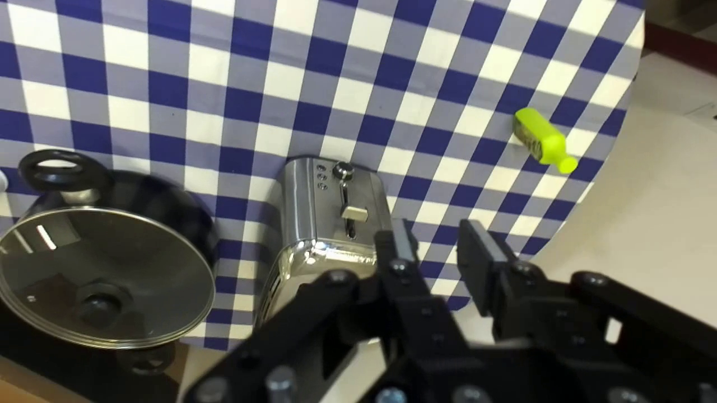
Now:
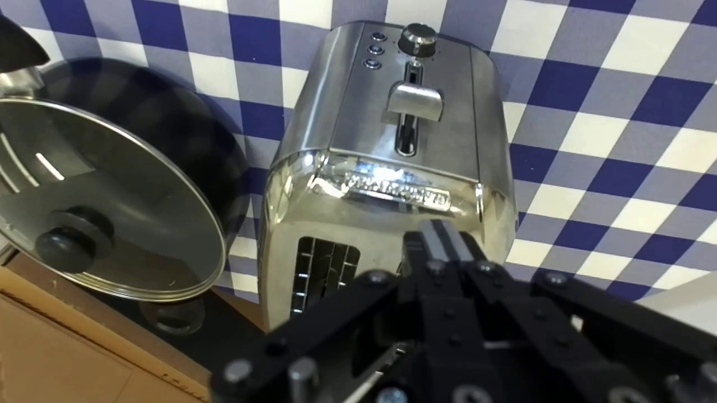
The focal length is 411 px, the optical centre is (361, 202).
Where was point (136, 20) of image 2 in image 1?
[149, 146]
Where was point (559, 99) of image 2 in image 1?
[413, 194]
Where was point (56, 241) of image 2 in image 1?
[95, 304]
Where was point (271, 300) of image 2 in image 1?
hidden
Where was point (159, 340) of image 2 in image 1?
[81, 400]
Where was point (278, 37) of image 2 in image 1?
[252, 159]
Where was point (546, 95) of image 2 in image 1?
[407, 192]
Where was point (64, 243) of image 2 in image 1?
[102, 305]
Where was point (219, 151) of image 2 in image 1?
[204, 231]
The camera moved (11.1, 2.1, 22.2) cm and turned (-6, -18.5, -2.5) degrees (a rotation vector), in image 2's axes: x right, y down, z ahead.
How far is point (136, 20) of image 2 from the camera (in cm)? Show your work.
In image 1: (149, 146)
Lens distortion: small
Corrected for the turn = (149, 146) rotated by (6, 18.5, 2.5) degrees = (298, 103)
Shift in x = 298 - 136 = 162 px
Pixels from centre = 298 - 361 = -63 px
Depth = (focal length * move right - pixels from centre * move ahead) / shift = (411 * 11.1 - (-63) * 22.2) / 162 = (4562.1 - (-1398.6)) / 162 = 5960.7 / 162 = 36.8 cm
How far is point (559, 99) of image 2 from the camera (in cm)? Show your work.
In image 1: (413, 194)
Lens distortion: small
Corrected for the turn = (413, 194) rotated by (6, 18.5, 2.5) degrees = (561, 153)
Shift in y = 153 - 99 = 54 px
Pixels from centre = 153 - 202 = -49 px
Depth = (focal length * move down - pixels from centre * move ahead) / shift = (411 * 2.1 - (-49) * 22.2) / 54 = (863.1 - (-1087.8)) / 54 = 1950.9 / 54 = 36.1 cm
